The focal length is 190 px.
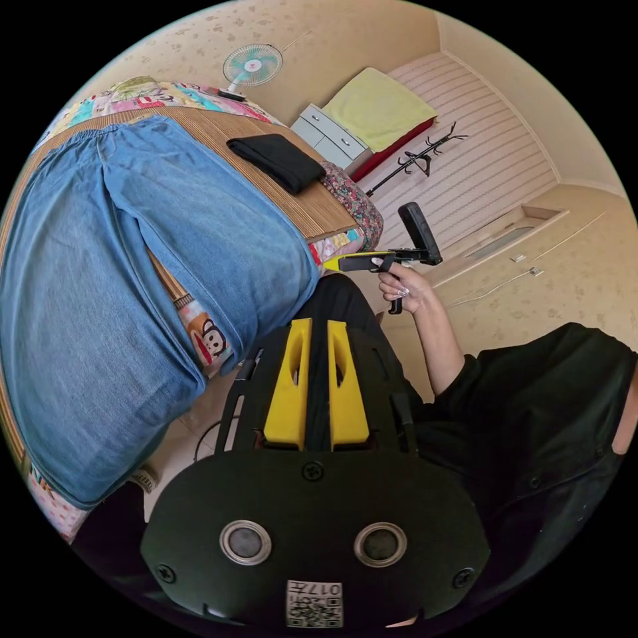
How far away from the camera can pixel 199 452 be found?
1.852 ft

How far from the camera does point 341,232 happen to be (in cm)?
55.0

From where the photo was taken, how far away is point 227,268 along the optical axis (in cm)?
23.3

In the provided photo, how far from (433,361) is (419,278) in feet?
0.521

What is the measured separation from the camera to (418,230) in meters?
0.272

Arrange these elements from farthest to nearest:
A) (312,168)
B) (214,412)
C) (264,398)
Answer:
1. (214,412)
2. (312,168)
3. (264,398)

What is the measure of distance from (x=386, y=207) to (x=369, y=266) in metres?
2.270

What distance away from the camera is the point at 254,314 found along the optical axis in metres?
0.268

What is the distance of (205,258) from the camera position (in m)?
0.211

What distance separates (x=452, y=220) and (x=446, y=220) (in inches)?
3.06

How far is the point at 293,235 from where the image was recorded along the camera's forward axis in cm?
34.0

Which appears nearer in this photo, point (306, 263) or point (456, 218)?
point (306, 263)

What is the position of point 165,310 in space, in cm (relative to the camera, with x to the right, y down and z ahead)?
(-16.3, -1.7, 15.5)

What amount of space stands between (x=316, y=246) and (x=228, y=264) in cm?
23.8

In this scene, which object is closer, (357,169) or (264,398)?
(264,398)

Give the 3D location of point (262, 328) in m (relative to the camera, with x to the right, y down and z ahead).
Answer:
(-0.097, 0.003, 0.300)

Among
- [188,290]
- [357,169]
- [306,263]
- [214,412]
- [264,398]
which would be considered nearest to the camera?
[264,398]

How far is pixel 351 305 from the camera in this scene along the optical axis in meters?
0.413

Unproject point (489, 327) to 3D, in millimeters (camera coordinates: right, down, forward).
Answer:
(836, 3, 703)

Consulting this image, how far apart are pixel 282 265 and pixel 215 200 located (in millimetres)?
169

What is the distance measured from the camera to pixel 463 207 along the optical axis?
153.8cm

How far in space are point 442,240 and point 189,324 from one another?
8.838ft

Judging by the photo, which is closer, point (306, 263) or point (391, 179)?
point (306, 263)
